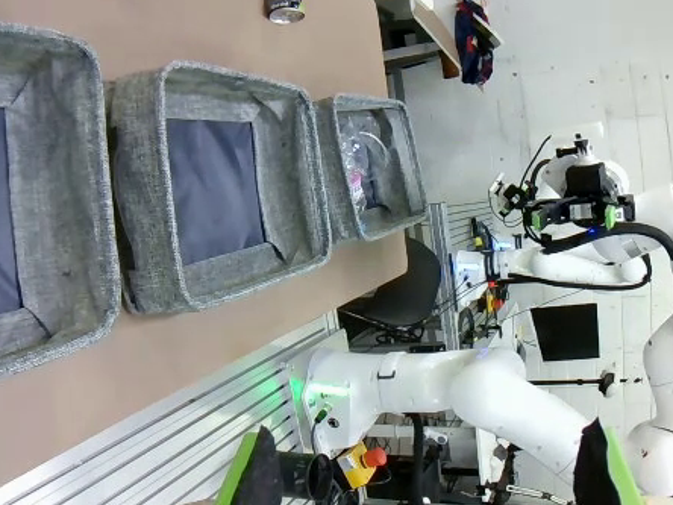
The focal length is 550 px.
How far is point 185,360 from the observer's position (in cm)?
55.7

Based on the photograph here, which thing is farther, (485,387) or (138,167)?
(485,387)

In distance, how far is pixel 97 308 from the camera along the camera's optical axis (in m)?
0.389

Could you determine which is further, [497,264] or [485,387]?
[497,264]

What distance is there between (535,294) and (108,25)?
2.623 m

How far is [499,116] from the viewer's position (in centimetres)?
343.0

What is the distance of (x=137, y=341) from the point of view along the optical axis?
50.1 cm

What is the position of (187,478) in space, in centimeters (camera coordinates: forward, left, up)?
(71.9, 21.9, -31.5)

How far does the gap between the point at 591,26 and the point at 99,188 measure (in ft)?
11.432

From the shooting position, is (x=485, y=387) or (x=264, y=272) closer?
(x=264, y=272)

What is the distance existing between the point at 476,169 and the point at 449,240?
1.706 meters

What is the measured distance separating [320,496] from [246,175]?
56.2cm

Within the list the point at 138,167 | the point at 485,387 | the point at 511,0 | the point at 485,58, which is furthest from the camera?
the point at 511,0

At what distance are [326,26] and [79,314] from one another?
692 mm

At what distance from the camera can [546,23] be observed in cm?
316.7

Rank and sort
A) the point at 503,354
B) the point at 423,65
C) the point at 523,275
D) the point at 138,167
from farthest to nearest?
the point at 423,65 → the point at 523,275 → the point at 503,354 → the point at 138,167

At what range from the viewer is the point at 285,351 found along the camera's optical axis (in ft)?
3.228

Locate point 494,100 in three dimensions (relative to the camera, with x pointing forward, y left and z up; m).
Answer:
(3.428, -1.020, 1.013)

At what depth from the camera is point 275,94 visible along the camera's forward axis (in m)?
0.647

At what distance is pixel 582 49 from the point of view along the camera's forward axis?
309.5cm

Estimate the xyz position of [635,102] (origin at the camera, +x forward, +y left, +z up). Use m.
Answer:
(3.003, -1.839, 0.980)

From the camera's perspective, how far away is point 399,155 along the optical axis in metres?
0.986

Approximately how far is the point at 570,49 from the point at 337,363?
2.993 m
